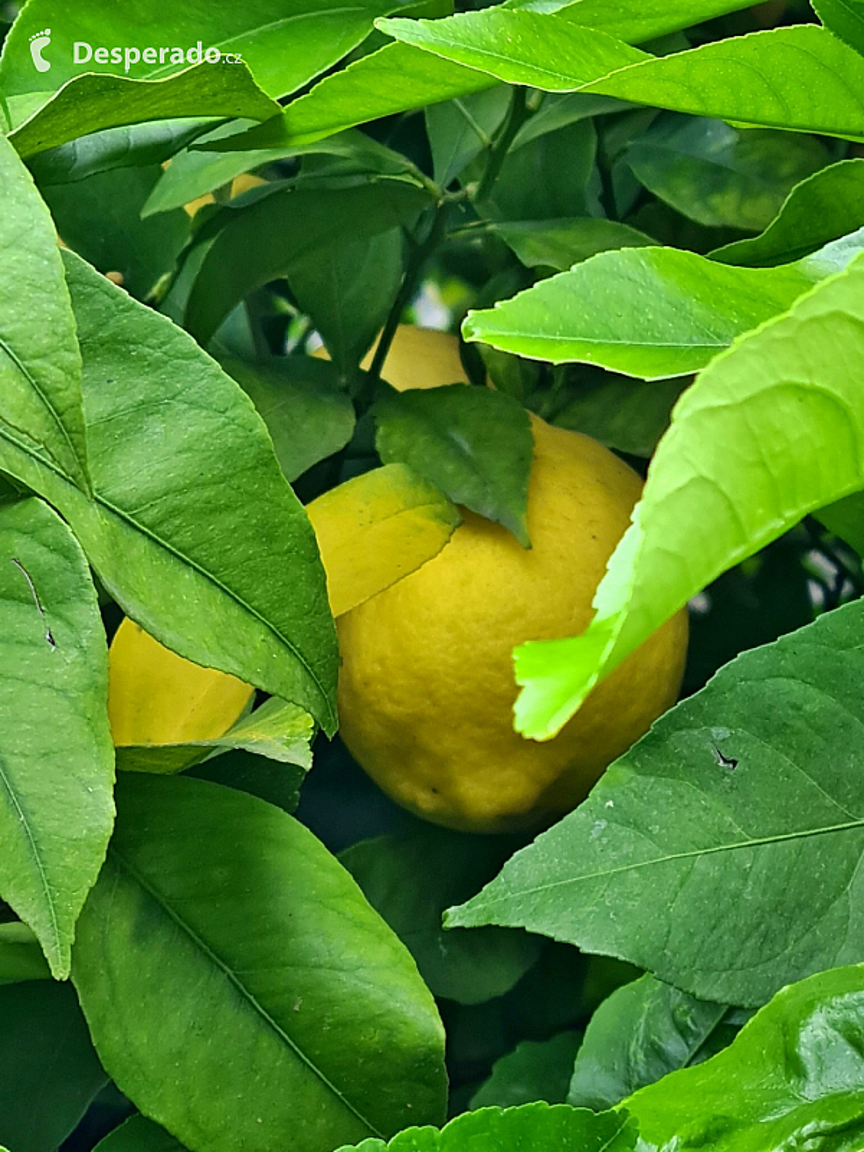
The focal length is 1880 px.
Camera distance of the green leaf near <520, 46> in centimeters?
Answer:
33.6 centimetres
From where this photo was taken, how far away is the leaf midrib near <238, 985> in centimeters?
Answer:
37.0 centimetres
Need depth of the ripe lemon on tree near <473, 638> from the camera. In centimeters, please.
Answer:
42.8 centimetres
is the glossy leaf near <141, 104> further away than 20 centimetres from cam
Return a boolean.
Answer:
True
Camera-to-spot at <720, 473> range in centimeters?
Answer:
25.1 centimetres
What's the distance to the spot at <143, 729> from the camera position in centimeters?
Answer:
42.2 centimetres
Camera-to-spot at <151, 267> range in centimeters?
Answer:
48.4 centimetres
